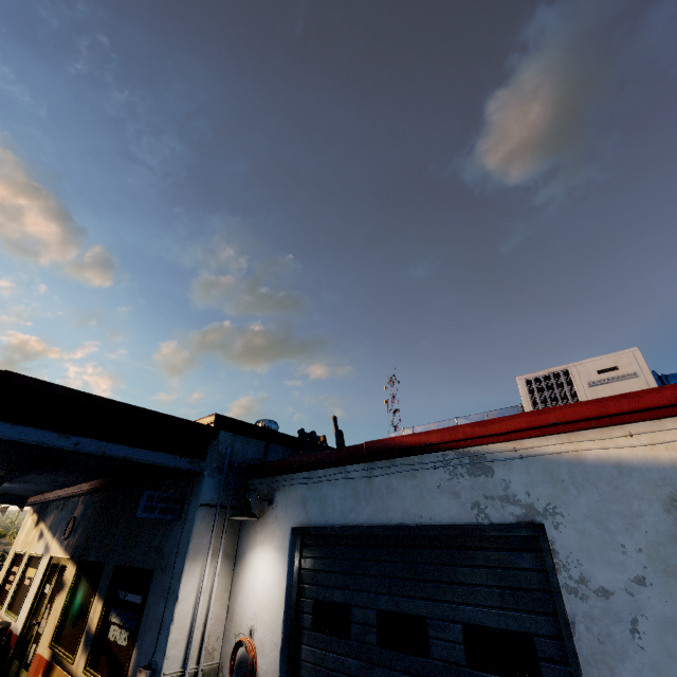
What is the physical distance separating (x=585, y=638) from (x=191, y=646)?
5.05 m

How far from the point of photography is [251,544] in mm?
5750

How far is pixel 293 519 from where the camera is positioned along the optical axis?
534cm

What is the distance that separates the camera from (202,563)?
17.9ft

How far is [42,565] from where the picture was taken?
9719mm

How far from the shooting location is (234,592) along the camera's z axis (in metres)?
5.55

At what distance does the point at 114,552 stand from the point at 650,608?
8636mm

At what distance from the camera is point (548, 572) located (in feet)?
10.4

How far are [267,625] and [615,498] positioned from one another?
15.7 ft

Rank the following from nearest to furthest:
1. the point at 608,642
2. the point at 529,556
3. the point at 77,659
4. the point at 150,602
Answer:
the point at 608,642 → the point at 529,556 → the point at 150,602 → the point at 77,659

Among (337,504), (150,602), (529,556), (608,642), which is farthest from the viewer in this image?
(150,602)

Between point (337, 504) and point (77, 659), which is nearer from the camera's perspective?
point (337, 504)

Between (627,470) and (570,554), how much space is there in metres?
0.91

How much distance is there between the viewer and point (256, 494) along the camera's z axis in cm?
618

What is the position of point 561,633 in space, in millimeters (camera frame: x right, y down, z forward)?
(1964, 2599, 2986)

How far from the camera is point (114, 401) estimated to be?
5.21m

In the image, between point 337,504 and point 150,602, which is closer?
point 337,504

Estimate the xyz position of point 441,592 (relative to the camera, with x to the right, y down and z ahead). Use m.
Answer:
(1.14, 2.80, 3.73)

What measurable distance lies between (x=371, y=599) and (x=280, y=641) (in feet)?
5.11

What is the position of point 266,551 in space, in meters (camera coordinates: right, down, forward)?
(-1.17, 3.44, 5.46)

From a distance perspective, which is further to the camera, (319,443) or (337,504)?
(319,443)

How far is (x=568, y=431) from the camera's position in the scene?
3.37 meters

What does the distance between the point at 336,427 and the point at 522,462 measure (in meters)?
5.86
